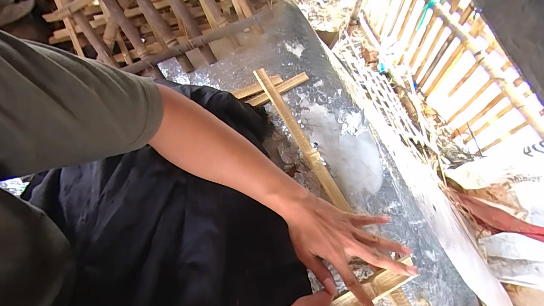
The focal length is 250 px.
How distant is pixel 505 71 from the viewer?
95.4cm

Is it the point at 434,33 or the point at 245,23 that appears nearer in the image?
the point at 245,23

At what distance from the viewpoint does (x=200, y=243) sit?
330 mm

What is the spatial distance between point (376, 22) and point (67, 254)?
1997 mm

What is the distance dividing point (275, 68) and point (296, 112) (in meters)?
0.15

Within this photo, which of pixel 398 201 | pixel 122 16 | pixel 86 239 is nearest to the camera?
pixel 86 239

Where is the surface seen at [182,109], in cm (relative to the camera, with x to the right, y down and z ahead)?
(-11.3, -5.5, 31.1)

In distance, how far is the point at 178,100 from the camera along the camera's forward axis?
316mm

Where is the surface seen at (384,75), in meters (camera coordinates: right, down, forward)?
(0.646, -0.448, 1.427)

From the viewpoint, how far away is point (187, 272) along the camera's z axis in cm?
31.2

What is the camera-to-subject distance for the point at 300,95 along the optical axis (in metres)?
0.61

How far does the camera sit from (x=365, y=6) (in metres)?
1.75

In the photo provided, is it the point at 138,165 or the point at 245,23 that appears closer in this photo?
the point at 138,165

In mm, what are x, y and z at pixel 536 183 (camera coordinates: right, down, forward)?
(781, 90, 732)

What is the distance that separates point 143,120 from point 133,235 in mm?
155

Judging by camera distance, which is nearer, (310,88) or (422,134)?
(310,88)

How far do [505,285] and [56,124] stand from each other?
1.30 m

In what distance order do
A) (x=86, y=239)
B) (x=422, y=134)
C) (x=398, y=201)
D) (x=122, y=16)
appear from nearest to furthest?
1. (x=86, y=239)
2. (x=398, y=201)
3. (x=122, y=16)
4. (x=422, y=134)

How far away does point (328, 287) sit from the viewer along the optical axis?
340 mm

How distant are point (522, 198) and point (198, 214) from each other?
99.2 cm

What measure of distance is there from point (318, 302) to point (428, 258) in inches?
11.02

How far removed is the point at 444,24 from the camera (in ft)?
3.77

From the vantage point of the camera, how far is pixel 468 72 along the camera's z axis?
3.617 feet
